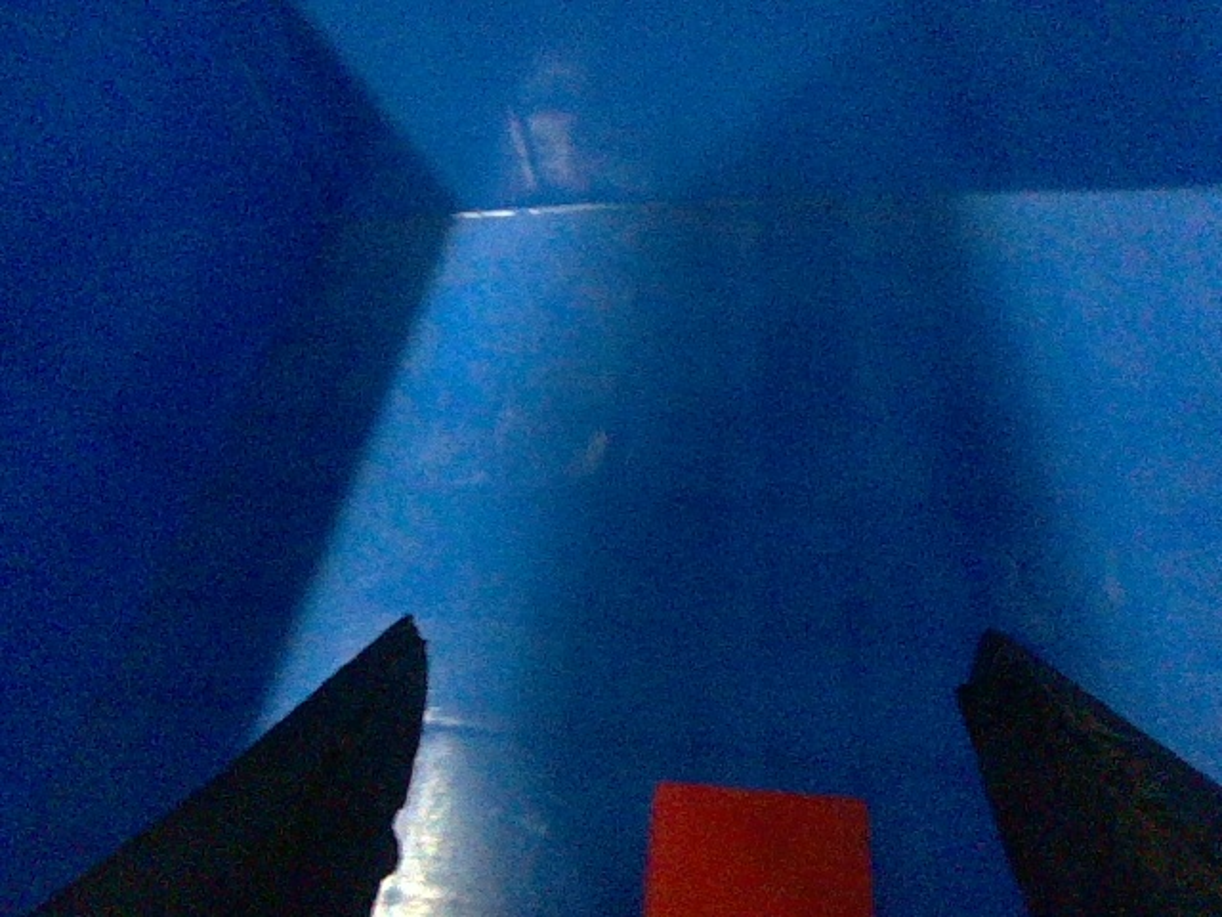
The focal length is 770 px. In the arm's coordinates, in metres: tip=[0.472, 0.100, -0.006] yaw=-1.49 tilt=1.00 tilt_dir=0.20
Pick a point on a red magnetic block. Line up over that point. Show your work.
Red magnetic block: pixel (732, 851)
Spot straight below the gripper: (734, 743)
Gap right in the picture: about 0.002 m
Gap up in the picture: about -0.023 m
Picture right, in the arm's axes = (cos(yaw), sin(yaw)) = (cos(-1.49), sin(-1.49)) = (0.081, -0.997)
Picture up, in the arm's axes = (-sin(yaw), cos(yaw)) = (0.997, 0.081)
Move = gap right * picture right + gap up * picture up = 0.002 * (0.081, -0.997) + (-0.023) * (0.997, 0.081) = (-0.023, -0.004) m
Target = tip + move = (0.472, 0.100) + (-0.023, -0.004) = (0.449, 0.096) m
Length of the move = sqrt((-0.023)^2 + (-0.004)^2) = 0.023 m
Lined up to begin with (within 0.02 m)? 0.023 >= 0.02, so no
